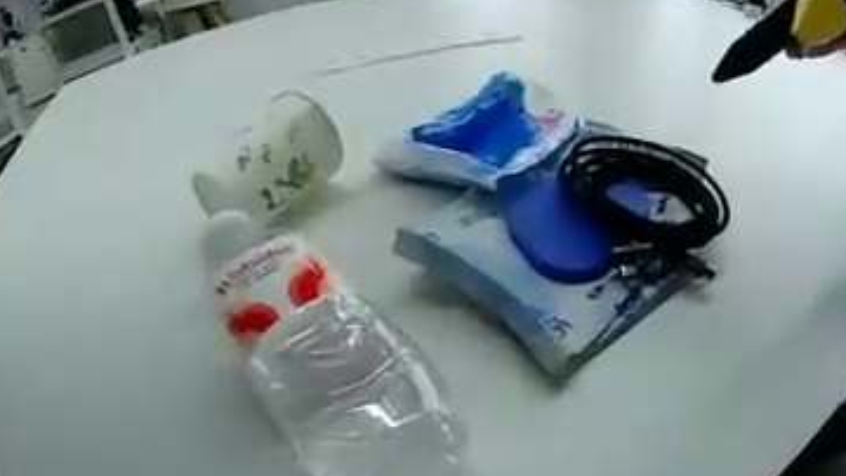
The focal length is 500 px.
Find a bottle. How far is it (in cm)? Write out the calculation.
Location: (352, 394)
Endpoints: (261, 399), (382, 320)
Size in pixels = sqrt((382 - 261)^2 + (399 - 320)^2) = 145 px
Real size: about 5.1 cm
Depth = focal length * real size / size in pixels = 500 * 5.1 / 145 = 17.6 cm
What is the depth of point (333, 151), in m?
0.30
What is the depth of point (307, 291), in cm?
18.0
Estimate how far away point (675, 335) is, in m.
0.21
